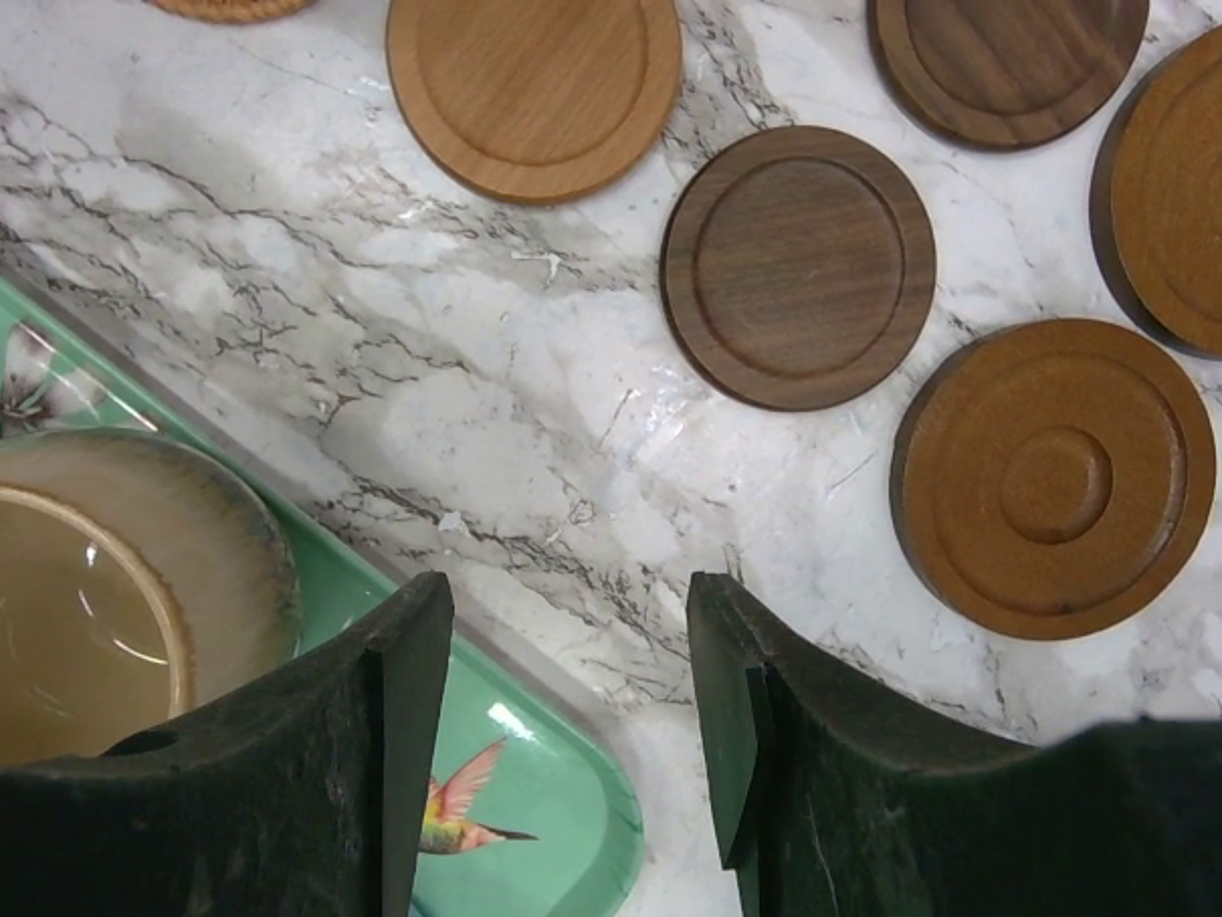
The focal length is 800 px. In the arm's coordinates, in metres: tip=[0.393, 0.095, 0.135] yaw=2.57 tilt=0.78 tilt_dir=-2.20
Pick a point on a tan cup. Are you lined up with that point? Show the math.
Tan cup: at (178, 586)
Where the gripper would land, going straight down: (561, 506)
Gap right in the image: about -0.086 m
Gap up in the image: about -0.005 m
Image right, in the arm's axes = (cos(yaw), sin(yaw)) = (cos(2.57), sin(2.57)) = (-0.841, 0.541)
Image up, in the arm's axes = (-sin(yaw), cos(yaw)) = (-0.541, -0.841)
Move = gap right * image right + gap up * image up = -0.086 * (-0.841, 0.541) + (-0.005) * (-0.541, -0.841) = (0.075, -0.042) m
Target = tip + move = (0.393, 0.095) + (0.075, -0.042) = (0.468, 0.053) m
Length of the move = sqrt(0.075^2 + (-0.042)^2) = 0.086 m
Lined up (within 0.02 m)? 0.086 >= 0.02, so no
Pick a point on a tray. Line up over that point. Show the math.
Tray: at (510, 903)
Where the gripper would land, going straight down: (561, 506)
Gap right in the image: about -0.021 m
Gap up in the image: about -0.143 m
Image right, in the arm's axes = (cos(yaw), sin(yaw)) = (cos(2.57), sin(2.57)) = (-0.841, 0.541)
Image up, in the arm's axes = (-sin(yaw), cos(yaw)) = (-0.541, -0.841)
Move = gap right * image right + gap up * image up = -0.021 * (-0.841, 0.541) + (-0.143) * (-0.541, -0.841) = (0.095, 0.109) m
Target = tip + move = (0.393, 0.095) + (0.095, 0.109) = (0.488, 0.204) m
Length of the move = sqrt(0.095^2 + 0.109^2) = 0.145 m
Lined up already (within 0.02 m)? 0.145 >= 0.02, so no
